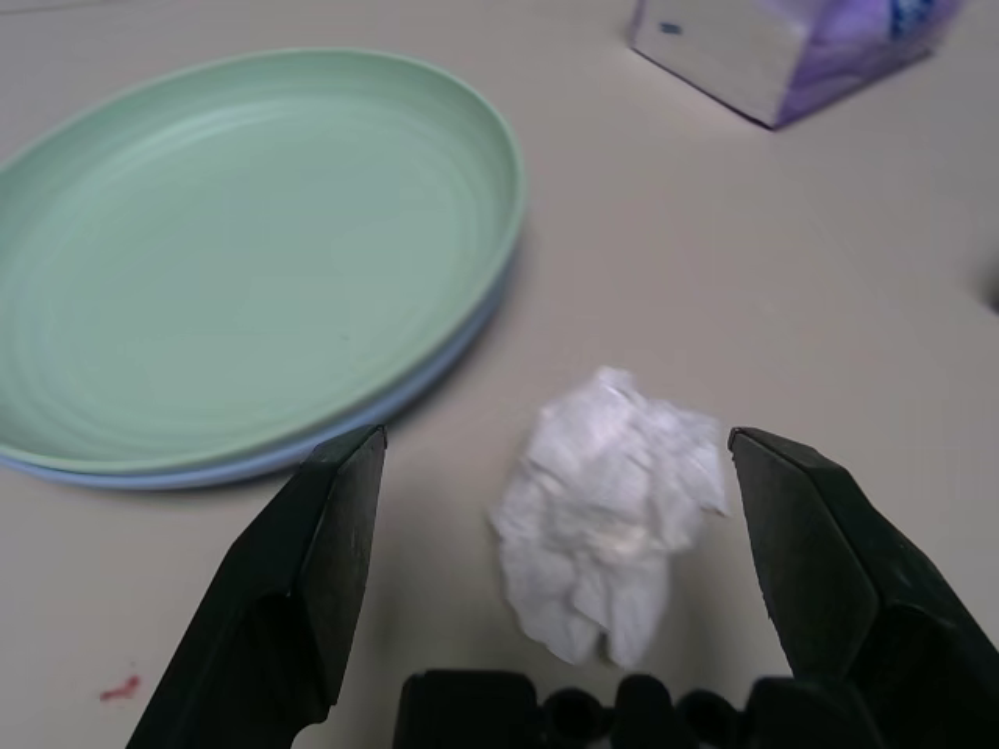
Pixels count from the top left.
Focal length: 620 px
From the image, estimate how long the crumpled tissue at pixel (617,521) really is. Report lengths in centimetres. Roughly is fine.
7 centimetres end to end.
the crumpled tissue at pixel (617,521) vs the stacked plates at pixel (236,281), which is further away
I think the stacked plates.
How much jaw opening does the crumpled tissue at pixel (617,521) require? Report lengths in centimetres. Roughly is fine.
Around 4 centimetres across.
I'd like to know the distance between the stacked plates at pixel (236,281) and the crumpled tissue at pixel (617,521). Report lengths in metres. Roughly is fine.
It comes to 0.15 metres.
